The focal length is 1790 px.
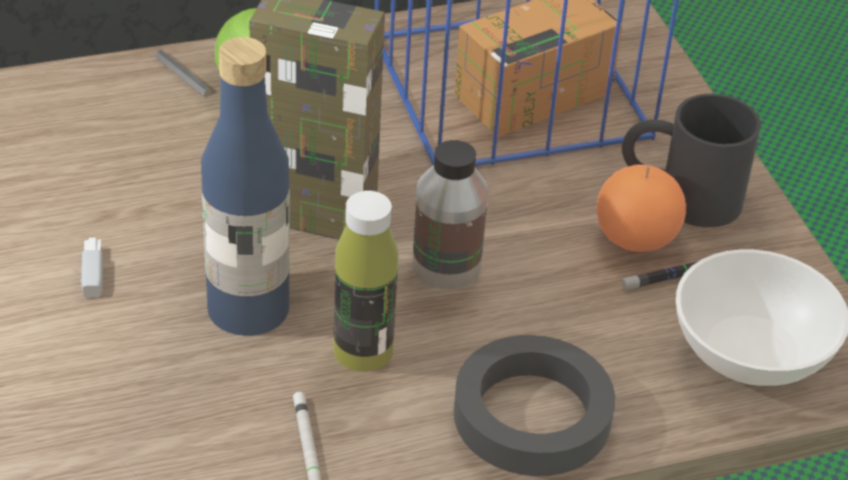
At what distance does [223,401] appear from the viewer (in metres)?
1.238

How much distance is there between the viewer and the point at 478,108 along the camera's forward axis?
1480 mm

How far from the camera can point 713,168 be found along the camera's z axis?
135.9cm

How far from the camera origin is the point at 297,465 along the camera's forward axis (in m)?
1.199

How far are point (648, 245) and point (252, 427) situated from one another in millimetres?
336

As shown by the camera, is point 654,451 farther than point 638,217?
No

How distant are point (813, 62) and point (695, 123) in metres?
1.660

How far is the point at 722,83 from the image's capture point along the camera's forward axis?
2938 millimetres

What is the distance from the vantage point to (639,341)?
1302 mm

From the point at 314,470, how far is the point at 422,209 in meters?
0.218

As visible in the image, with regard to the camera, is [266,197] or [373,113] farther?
[373,113]

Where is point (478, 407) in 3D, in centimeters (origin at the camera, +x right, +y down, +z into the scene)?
(3.7, 11.4, 121.3)

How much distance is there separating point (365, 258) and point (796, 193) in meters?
1.660

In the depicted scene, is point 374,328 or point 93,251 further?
point 93,251

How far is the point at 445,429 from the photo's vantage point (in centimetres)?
122.9

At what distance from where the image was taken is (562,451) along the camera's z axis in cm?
118.9

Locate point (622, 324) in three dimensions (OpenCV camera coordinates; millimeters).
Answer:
(146, 62, 1314)
